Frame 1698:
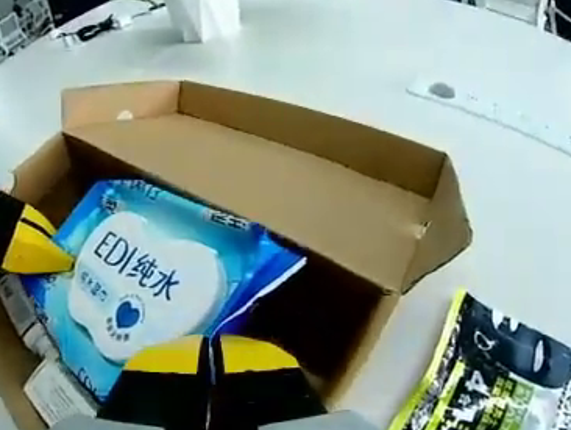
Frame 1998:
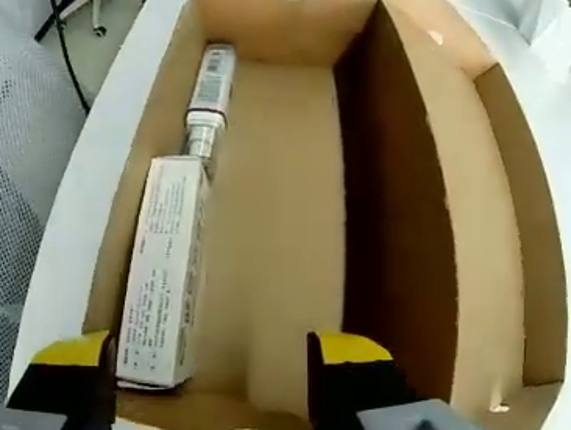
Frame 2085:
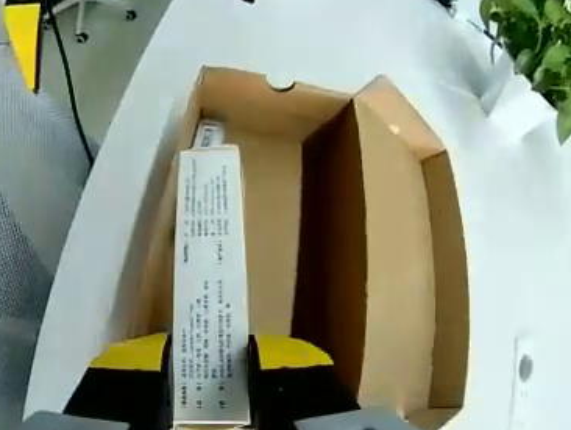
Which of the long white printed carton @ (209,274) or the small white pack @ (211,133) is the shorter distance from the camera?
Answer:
Looking at the long white printed carton @ (209,274) and the small white pack @ (211,133), what sits nearer the lens is the long white printed carton.
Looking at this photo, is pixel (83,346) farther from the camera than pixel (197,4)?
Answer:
No.
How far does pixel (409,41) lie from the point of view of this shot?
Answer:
Measured from the camera, pixel (409,41) is 58.8 centimeters away.
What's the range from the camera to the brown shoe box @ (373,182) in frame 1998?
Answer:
The brown shoe box @ (373,182) in frame 1998 lies at roughly 23.3 centimeters from the camera.
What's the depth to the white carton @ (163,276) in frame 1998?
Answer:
From the lens, the white carton @ (163,276) in frame 1998 is about 14.3 centimeters away.
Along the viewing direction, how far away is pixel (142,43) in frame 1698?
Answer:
Measured from the camera, pixel (142,43) in frame 1698 is 63.4 centimeters away.
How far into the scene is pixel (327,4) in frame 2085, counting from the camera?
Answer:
Pixel (327,4) in frame 2085 is at a depth of 57.1 centimeters.
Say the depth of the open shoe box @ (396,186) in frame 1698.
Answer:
The open shoe box @ (396,186) in frame 1698 is at a depth of 26.6 centimeters.
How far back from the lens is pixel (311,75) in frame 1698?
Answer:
The z-distance from the camera to pixel (311,75) in frame 1698 is 43.3 centimeters.
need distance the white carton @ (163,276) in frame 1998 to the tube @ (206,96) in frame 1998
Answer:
The tube @ (206,96) in frame 1998 lies at a distance from the white carton @ (163,276) in frame 1998 of about 14.6 centimeters.
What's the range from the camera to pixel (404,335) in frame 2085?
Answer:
The photo places pixel (404,335) in frame 2085 at a depth of 25.9 centimeters.
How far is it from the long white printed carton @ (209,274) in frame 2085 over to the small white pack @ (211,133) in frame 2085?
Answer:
A straight line from the long white printed carton @ (209,274) in frame 2085 to the small white pack @ (211,133) in frame 2085 would be 22.5 centimeters long.
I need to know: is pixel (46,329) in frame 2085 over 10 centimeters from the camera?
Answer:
Yes.
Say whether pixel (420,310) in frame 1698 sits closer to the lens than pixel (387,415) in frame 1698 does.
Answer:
No.
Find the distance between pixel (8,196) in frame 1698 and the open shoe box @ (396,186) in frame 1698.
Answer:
The distance separating pixel (8,196) in frame 1698 and the open shoe box @ (396,186) in frame 1698 is roughly 29.6 centimeters.
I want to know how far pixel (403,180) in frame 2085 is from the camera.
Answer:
Pixel (403,180) in frame 2085 sits 33.4 centimeters from the camera.
